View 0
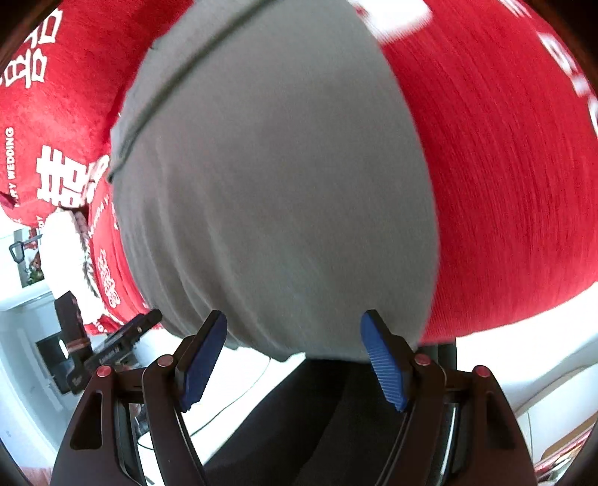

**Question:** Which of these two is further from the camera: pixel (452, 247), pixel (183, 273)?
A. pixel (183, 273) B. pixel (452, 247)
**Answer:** A. pixel (183, 273)

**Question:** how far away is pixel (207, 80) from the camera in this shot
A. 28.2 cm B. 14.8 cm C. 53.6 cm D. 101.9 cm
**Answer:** B. 14.8 cm

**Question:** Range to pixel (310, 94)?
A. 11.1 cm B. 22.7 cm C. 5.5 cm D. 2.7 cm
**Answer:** A. 11.1 cm

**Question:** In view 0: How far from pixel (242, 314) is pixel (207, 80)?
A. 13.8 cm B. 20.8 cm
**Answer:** B. 20.8 cm

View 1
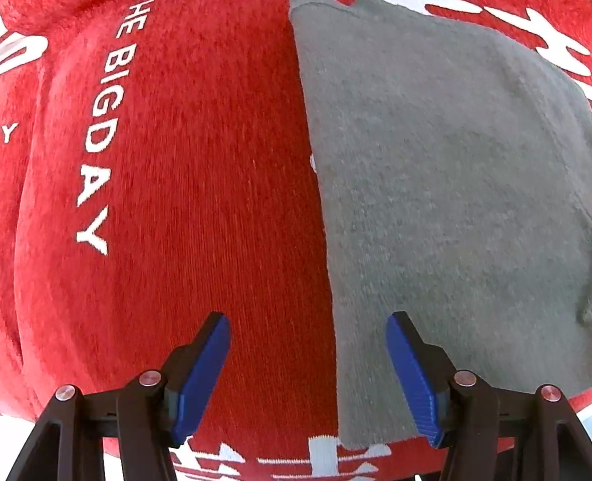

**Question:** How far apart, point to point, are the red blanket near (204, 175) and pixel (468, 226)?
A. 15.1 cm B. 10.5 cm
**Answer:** A. 15.1 cm

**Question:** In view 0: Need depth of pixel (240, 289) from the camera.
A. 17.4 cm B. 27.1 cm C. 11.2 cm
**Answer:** A. 17.4 cm

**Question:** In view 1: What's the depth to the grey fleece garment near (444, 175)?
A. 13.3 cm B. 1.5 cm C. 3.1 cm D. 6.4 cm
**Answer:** A. 13.3 cm

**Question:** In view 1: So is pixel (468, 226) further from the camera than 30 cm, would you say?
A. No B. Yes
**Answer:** A. No

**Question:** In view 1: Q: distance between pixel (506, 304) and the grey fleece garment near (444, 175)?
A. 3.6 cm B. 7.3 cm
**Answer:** B. 7.3 cm

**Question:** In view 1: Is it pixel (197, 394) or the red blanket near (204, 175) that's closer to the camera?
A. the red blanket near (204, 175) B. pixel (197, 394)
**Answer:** B. pixel (197, 394)

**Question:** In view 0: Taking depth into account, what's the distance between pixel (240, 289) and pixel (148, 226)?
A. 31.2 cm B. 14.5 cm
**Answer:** B. 14.5 cm

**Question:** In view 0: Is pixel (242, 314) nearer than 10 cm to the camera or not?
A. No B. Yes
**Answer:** A. No

